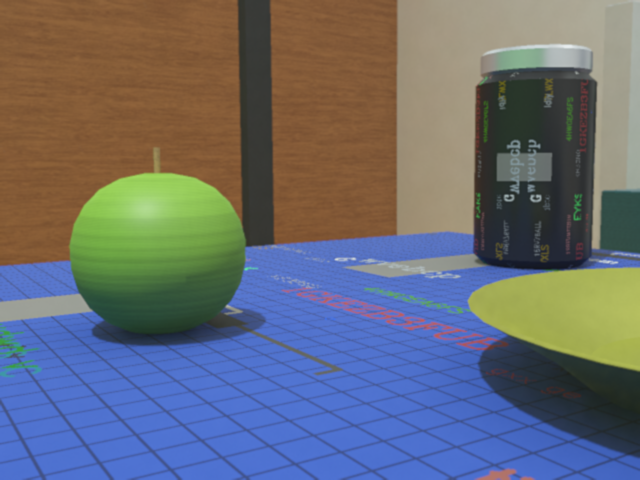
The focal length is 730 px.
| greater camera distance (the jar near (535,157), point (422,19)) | point (422,19) |
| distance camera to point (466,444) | 174 mm |
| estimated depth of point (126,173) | 3525 mm |
